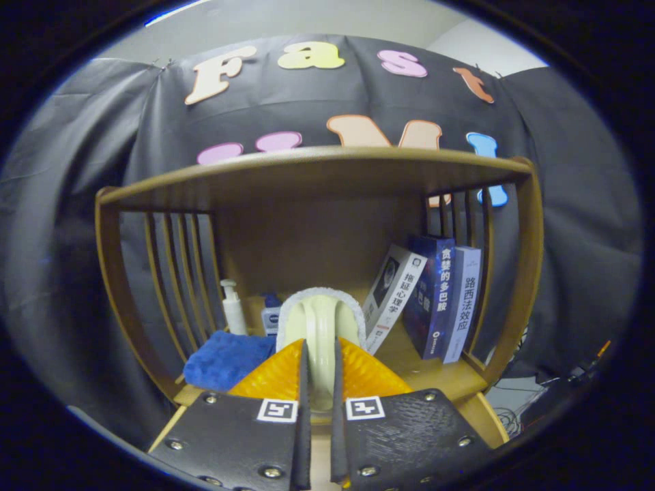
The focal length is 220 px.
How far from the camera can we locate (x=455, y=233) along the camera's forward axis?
37.6 cm

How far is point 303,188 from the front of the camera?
340mm

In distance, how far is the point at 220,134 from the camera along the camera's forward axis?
1.693 feet

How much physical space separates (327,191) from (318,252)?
19.8cm

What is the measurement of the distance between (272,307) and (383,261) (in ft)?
0.96

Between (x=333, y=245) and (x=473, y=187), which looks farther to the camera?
(x=333, y=245)

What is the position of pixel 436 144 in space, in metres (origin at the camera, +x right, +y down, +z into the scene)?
(0.327, -0.351, 0.548)

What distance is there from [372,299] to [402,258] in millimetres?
141

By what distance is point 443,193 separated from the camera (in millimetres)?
408

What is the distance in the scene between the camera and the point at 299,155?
181 millimetres

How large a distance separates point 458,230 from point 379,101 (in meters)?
0.50

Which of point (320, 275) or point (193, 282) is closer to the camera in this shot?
point (193, 282)

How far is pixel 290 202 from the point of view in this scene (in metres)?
0.52

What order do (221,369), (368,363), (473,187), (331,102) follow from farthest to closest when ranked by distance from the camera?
(331,102) > (473,187) > (221,369) > (368,363)

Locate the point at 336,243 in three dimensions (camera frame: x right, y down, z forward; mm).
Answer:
(22, -5, 534)

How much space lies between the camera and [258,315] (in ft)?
1.78

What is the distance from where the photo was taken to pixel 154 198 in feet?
0.73

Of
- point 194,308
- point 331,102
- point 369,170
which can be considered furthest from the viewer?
point 331,102

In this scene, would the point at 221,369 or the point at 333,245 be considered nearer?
the point at 221,369

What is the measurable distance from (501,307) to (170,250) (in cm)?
102.7

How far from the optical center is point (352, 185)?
1.095 ft

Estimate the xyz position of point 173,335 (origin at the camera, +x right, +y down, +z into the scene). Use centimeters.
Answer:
(-26.3, 17.3, 28.5)

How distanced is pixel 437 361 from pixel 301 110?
76.8cm
